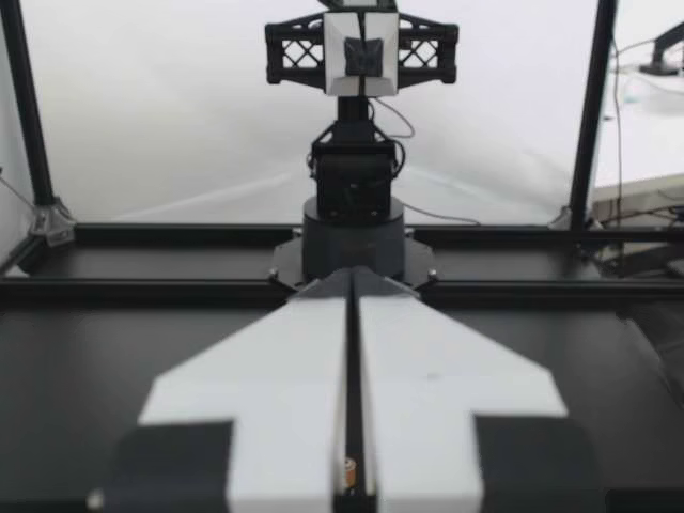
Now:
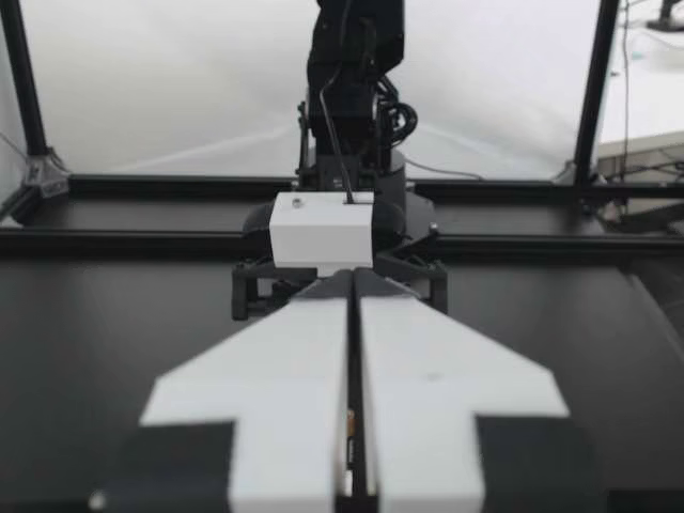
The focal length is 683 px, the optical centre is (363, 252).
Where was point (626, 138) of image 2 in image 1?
[620, 182]
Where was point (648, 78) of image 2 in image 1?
[642, 122]
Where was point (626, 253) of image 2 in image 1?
[623, 298]
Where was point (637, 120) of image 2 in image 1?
[631, 164]
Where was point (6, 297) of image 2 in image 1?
[12, 347]
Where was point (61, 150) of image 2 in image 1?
[67, 199]
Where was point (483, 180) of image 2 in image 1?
[481, 225]
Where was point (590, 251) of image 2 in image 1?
[587, 296]
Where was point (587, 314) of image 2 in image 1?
[584, 360]
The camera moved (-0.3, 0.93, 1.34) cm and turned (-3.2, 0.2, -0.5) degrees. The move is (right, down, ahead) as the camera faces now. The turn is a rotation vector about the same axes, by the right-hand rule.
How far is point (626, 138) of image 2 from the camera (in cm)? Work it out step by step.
In image 1: (620, 182)
Lens distortion: small
Corrected for the turn = (620, 182) rotated by (3.2, -0.2, 0.5) degrees = (620, 146)
Shift in y = 146 - 138 = 8 px, too small to triangulate
Depth ≈ 104.7 cm
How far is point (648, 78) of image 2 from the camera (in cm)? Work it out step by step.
In image 1: (642, 122)
Lens distortion: small
Corrected for the turn = (642, 122) rotated by (3.2, -0.2, 0.5) degrees = (644, 85)
Shift in y = 85 - 78 = 7 px, too small to triangulate
Depth ≈ 133.3 cm
